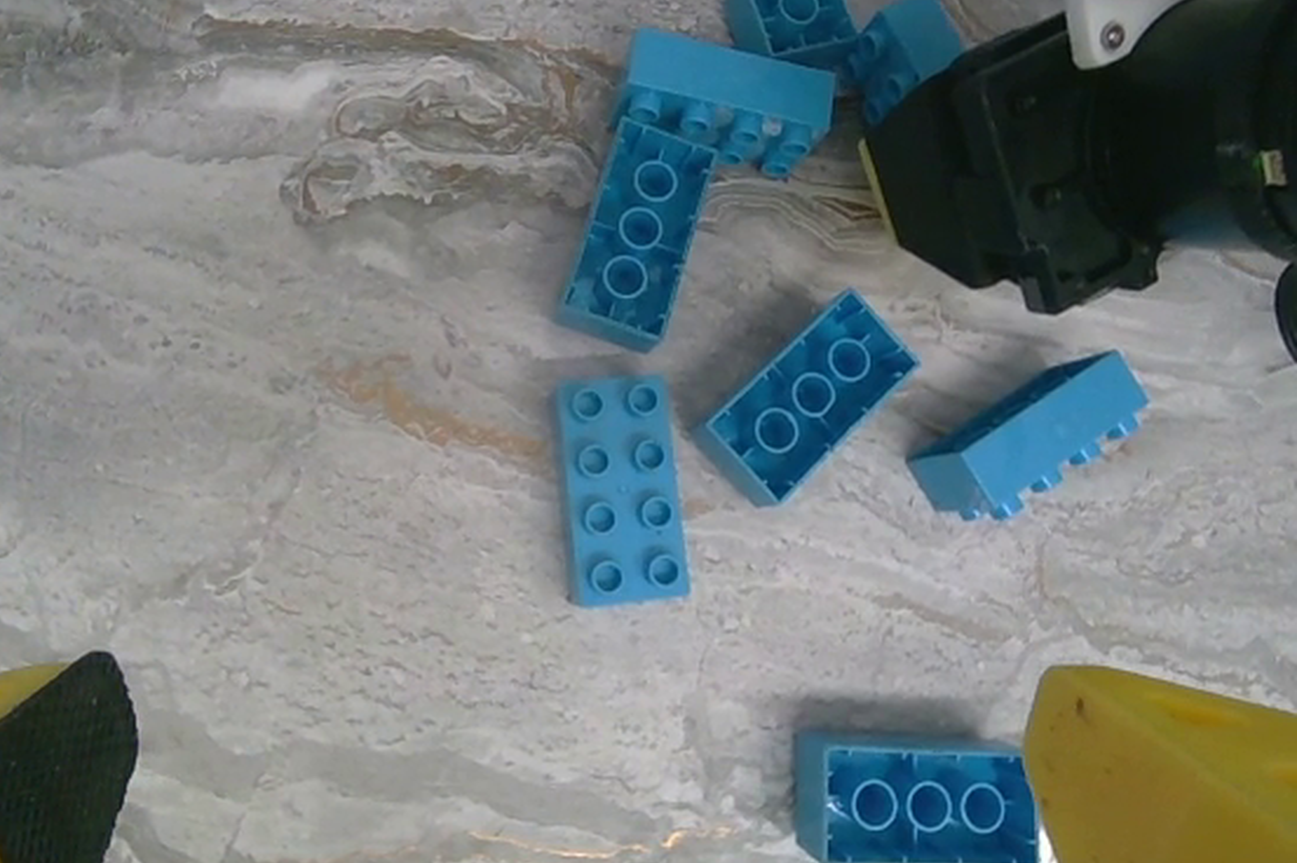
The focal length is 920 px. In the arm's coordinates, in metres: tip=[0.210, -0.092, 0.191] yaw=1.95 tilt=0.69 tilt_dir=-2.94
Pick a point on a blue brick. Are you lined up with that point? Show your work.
Blue brick: at (840, 369)
Spot straight below the gripper: (482, 636)
Error right in the picture ~ 0.106 m
Error up in the picture ~ 0.078 m
Picture right, in the arm's axes = (cos(yaw), sin(yaw)) = (cos(1.95), sin(1.95)) = (-0.370, 0.929)
Picture up, in the arm's axes = (-sin(yaw), cos(yaw)) = (-0.929, -0.370)
Move = error right * picture right + error up * picture up = 0.106 * (-0.370, 0.929) + 0.078 * (-0.929, -0.370) = (-0.112, 0.070) m
Target = tip + move = (0.210, -0.092) + (-0.112, 0.070) = (0.098, -0.022) m
Distance to move = sqrt((-0.112)**2 + 0.070**2) = 0.132 m
Lined up (within 0.02 m)? 0.132 >= 0.02, so no
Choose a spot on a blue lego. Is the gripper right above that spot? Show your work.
Blue lego: at (1012, 451)
Spot straight below the gripper: (482, 636)
Error right in the picture ~ 0.151 m
Error up in the picture ~ 0.052 m
Picture right, in the arm's axes = (cos(yaw), sin(yaw)) = (cos(1.95), sin(1.95)) = (-0.370, 0.929)
Picture up, in the arm's axes = (-sin(yaw), cos(yaw)) = (-0.929, -0.370)
Move = error right * picture right + error up * picture up = 0.151 * (-0.370, 0.929) + 0.052 * (-0.929, -0.370) = (-0.104, 0.121) m
Target = tip + move = (0.210, -0.092) + (-0.104, 0.121) = (0.106, 0.029) m
Distance to move = sqrt((-0.104)**2 + 0.121**2) = 0.160 m
Lined up (within 0.02 m)? 0.160 >= 0.02, so no
